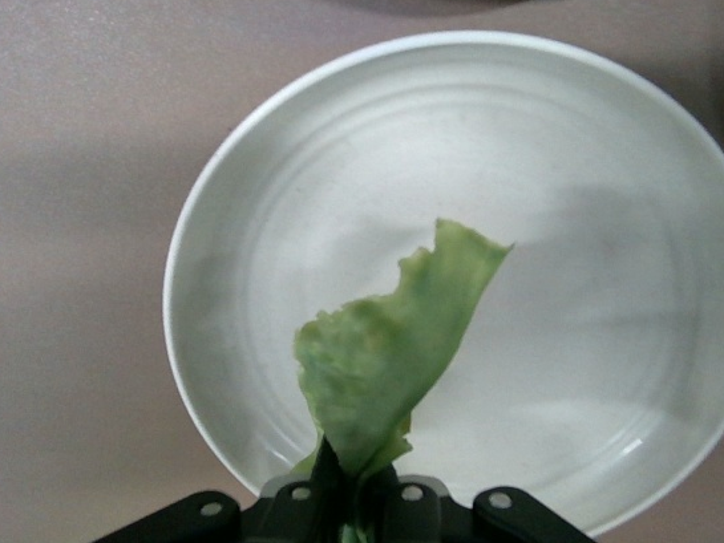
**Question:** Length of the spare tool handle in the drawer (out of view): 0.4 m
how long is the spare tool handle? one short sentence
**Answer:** The spare tool handle is 0.4 m long.

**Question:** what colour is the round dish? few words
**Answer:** White, slightly greyish

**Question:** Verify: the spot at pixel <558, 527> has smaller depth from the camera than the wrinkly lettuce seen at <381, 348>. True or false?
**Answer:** true

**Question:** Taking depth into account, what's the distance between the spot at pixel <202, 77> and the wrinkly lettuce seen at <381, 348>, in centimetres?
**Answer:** 10.8

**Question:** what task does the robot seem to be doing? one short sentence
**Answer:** It seems to be moving a leafy green piece to or from a plate.

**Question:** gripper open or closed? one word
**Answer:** Closed

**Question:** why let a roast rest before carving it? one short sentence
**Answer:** Resting helps the meat hold on to its juices when it's cut.

